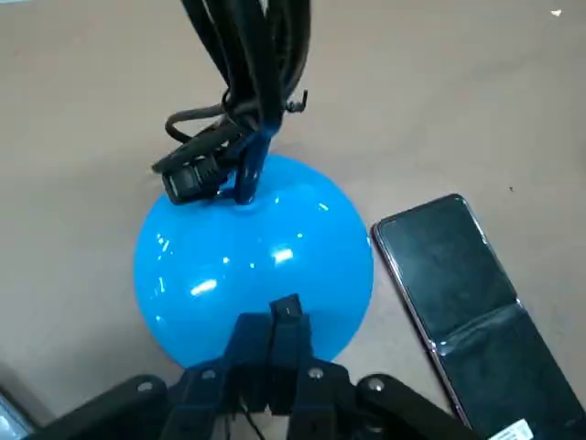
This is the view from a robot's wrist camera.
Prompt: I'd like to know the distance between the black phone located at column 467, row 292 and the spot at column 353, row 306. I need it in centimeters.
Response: 7.8

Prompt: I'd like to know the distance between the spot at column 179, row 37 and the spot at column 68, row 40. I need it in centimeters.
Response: 7.3

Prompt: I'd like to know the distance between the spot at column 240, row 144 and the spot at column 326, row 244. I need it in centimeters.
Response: 9.7

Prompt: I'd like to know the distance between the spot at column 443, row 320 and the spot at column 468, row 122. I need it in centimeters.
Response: 16.0

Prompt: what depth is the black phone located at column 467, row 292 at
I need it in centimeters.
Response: 22.7

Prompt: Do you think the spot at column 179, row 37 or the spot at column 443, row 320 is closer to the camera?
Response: spot at column 443, row 320

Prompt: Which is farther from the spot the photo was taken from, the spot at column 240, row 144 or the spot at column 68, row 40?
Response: spot at column 68, row 40

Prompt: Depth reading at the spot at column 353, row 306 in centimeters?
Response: 20.9

